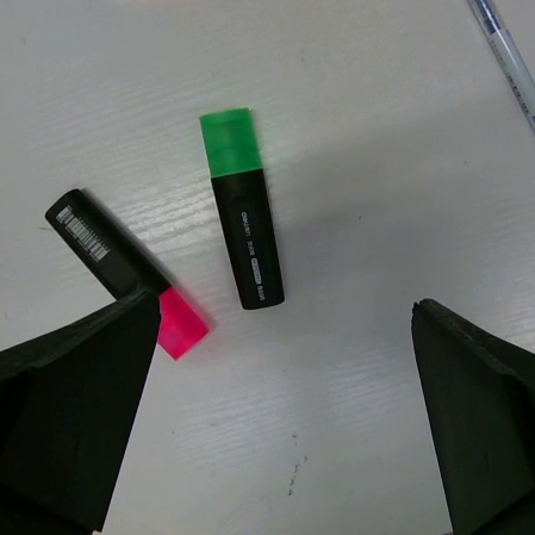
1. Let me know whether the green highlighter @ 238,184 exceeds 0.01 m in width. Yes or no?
yes
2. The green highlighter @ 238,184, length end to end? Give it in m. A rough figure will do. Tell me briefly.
It comes to about 0.10 m.
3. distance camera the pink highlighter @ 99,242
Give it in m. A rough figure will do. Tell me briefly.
0.24 m from the camera.
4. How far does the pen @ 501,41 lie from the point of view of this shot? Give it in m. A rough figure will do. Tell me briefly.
About 0.24 m from the camera.
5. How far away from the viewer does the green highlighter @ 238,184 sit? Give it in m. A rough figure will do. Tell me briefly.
The green highlighter @ 238,184 sits about 0.24 m away.
